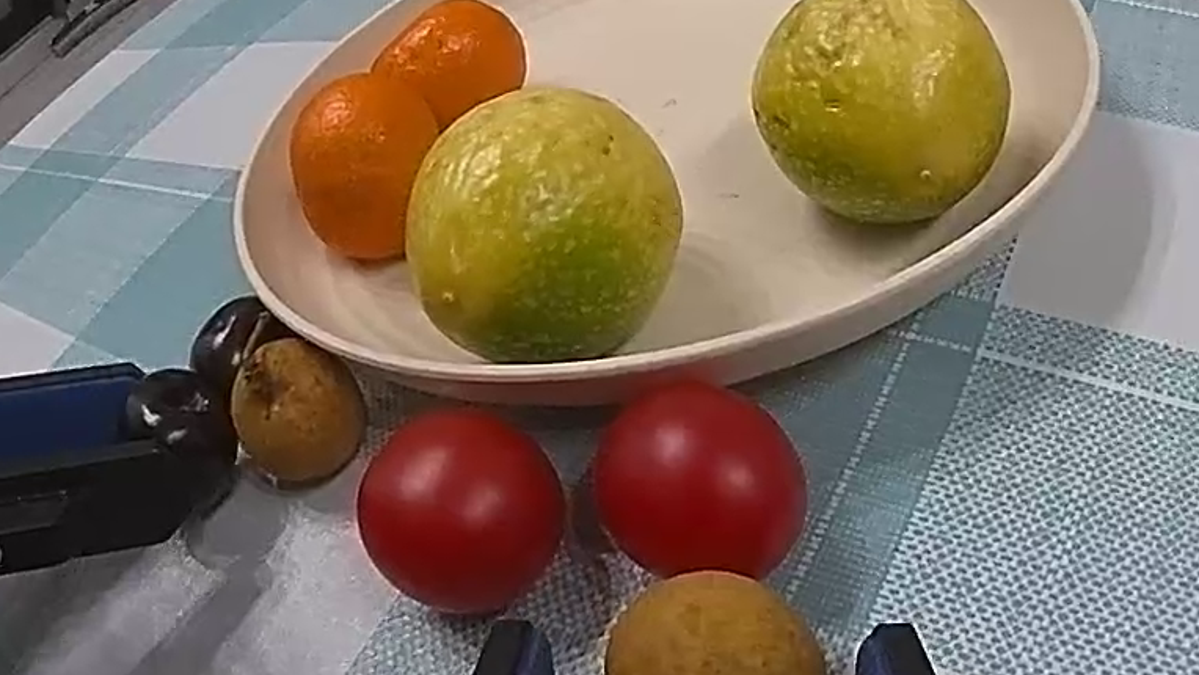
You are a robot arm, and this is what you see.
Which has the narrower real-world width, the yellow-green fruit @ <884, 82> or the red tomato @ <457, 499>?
red tomato

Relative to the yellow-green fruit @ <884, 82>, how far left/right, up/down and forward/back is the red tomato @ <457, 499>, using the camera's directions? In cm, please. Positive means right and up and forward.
-7.0, -7.3, -2.4

